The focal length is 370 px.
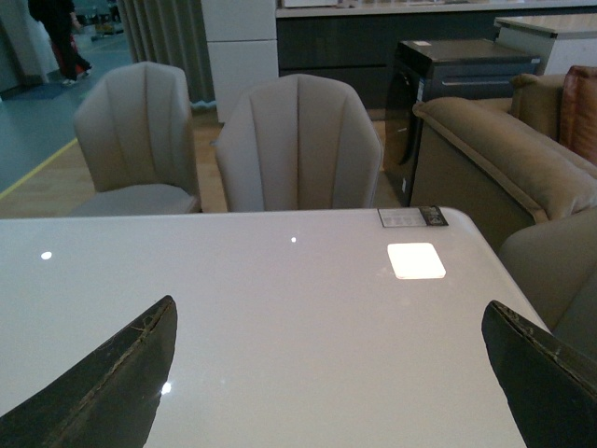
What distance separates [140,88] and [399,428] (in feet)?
4.218

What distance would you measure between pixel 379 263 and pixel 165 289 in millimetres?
380

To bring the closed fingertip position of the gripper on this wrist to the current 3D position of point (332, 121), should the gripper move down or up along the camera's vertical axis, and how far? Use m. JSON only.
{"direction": "up", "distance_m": 0.308}

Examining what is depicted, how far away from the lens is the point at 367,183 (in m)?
0.976

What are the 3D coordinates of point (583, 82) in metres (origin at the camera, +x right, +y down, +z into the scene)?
(1.004, -0.514, 1.298)

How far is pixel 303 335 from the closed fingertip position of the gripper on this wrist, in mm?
458

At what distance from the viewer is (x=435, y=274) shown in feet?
2.146

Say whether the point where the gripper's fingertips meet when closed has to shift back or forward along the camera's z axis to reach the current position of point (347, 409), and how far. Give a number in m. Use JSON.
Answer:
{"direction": "forward", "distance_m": 0.340}

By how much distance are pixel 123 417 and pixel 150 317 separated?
2.1 centimetres

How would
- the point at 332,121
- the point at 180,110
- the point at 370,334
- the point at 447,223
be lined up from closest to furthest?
1. the point at 370,334
2. the point at 447,223
3. the point at 332,121
4. the point at 180,110

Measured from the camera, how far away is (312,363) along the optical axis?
496mm

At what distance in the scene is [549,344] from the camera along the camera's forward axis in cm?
8.0

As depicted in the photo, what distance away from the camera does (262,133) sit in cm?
100.5

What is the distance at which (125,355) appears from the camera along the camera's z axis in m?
0.075

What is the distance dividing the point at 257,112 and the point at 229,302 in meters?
0.585

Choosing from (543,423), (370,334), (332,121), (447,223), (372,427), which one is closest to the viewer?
(543,423)

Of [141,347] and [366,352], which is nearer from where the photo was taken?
[141,347]

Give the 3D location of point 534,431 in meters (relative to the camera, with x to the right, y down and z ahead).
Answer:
(0.051, 0.044, 0.080)

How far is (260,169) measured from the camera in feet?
3.380

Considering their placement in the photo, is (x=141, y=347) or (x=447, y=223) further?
(x=447, y=223)

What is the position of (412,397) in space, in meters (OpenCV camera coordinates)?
(0.140, 0.207, 0.454)

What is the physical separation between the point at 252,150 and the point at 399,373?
70.4 cm

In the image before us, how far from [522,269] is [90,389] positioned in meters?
0.738

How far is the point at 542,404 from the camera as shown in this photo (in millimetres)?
79

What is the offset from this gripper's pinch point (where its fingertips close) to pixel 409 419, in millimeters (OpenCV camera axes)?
(121, 200, 330)

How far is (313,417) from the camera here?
43.0 cm
